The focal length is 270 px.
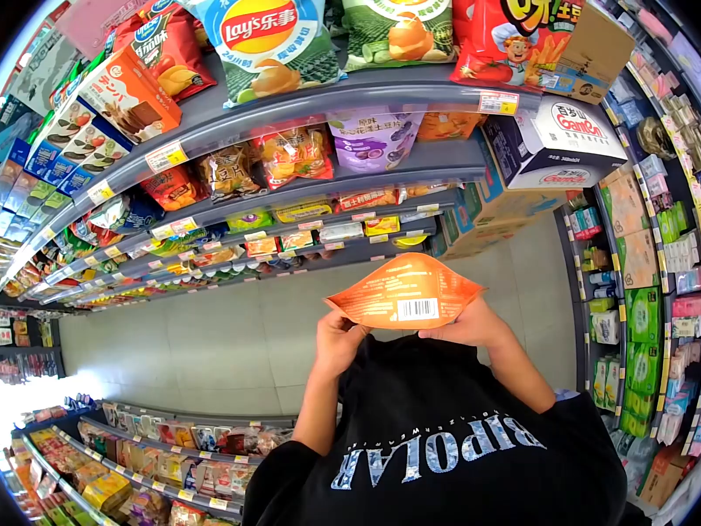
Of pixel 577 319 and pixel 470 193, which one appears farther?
pixel 577 319

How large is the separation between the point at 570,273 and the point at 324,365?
1.782 m

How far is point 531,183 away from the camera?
514 mm

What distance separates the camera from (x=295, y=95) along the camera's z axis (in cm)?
29.9

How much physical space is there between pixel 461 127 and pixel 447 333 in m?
0.447

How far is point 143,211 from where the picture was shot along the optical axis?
0.489 m

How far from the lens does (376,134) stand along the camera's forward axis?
16.92 inches

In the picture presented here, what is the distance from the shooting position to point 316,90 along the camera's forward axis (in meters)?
0.299

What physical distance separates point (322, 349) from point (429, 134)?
1.584ft

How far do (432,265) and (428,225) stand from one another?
2.705 feet

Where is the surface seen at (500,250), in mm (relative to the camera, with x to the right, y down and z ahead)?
(823, -73, 1309)

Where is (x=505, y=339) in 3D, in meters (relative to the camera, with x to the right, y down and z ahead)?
(0.225, 0.109, 0.333)

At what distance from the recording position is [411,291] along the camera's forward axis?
0.259 m

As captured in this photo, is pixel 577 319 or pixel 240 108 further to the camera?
pixel 577 319

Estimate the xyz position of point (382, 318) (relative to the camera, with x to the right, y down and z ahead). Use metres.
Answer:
(0.032, 0.056, 0.263)

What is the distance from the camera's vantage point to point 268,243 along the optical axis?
1.019 metres

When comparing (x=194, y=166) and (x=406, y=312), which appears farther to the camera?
(x=194, y=166)

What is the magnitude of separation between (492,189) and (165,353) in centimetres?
203.7

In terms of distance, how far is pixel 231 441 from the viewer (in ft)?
3.751

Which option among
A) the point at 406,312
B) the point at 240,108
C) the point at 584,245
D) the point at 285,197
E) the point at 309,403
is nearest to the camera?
the point at 406,312

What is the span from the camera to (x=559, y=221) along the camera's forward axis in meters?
1.385

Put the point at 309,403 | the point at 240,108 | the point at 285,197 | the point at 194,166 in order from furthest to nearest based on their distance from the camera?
the point at 285,197, the point at 194,166, the point at 309,403, the point at 240,108

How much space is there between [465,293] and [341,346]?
213mm
